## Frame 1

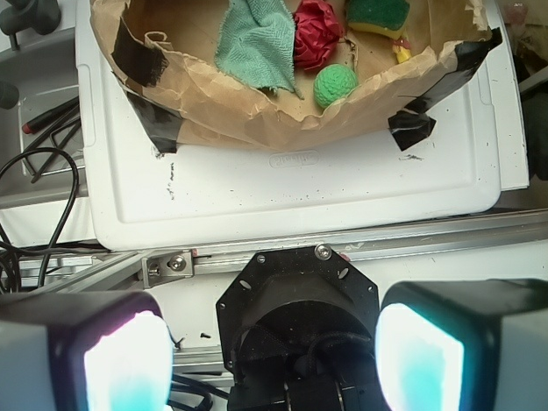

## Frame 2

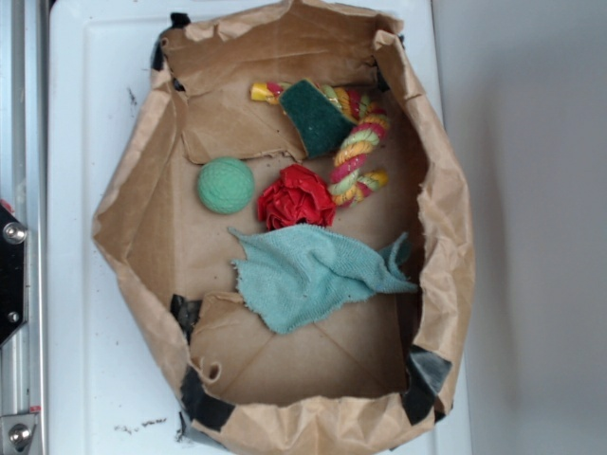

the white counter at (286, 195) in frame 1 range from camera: 30 cm
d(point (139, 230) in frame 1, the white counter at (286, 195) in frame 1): 16 cm
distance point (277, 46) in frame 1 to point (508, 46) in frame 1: 26 cm
